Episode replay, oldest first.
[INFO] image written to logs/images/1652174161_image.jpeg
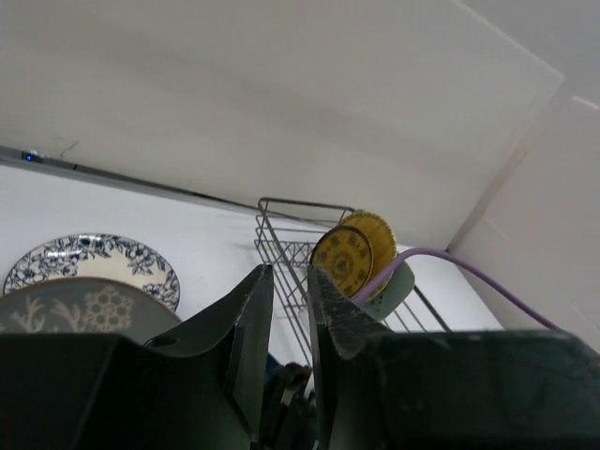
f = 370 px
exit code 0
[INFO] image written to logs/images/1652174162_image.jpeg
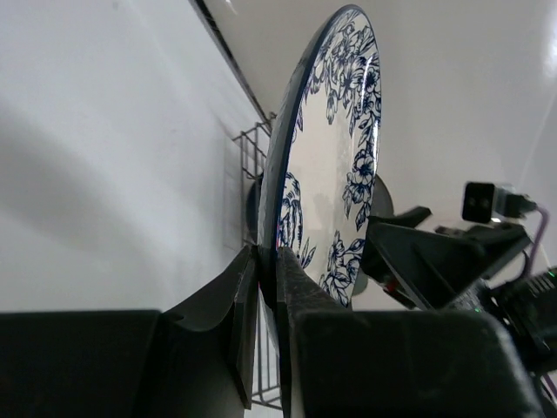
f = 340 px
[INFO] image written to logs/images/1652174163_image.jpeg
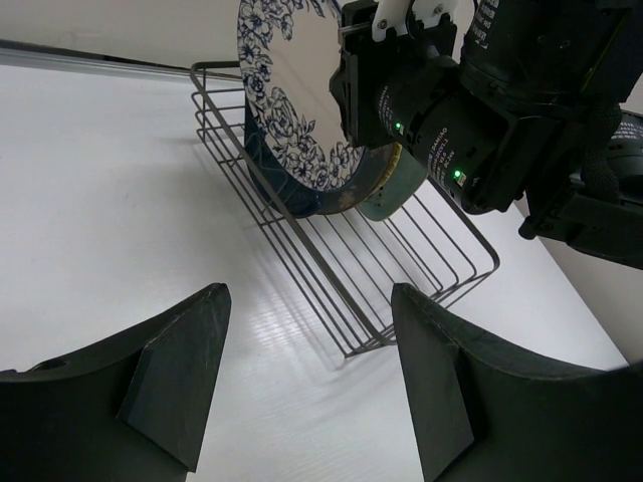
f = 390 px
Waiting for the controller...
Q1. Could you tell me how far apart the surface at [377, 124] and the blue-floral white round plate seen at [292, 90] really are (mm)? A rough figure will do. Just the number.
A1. 161

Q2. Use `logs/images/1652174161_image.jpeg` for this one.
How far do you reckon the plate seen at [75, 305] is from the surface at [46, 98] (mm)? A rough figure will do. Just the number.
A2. 514

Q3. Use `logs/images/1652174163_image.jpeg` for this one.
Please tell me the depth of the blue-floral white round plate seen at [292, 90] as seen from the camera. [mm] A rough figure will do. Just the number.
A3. 403

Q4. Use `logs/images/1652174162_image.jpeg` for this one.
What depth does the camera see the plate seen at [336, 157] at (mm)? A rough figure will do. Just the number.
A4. 259

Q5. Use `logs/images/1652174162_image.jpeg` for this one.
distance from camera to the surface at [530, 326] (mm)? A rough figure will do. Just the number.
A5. 298

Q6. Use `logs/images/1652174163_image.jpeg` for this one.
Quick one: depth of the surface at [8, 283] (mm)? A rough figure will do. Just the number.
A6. 353

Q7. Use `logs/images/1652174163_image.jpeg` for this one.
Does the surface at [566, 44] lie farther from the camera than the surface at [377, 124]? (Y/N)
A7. N

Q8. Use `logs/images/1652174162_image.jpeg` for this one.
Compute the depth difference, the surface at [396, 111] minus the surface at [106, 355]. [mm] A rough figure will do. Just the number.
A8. 662

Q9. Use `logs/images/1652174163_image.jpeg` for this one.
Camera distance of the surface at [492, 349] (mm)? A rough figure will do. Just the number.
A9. 82

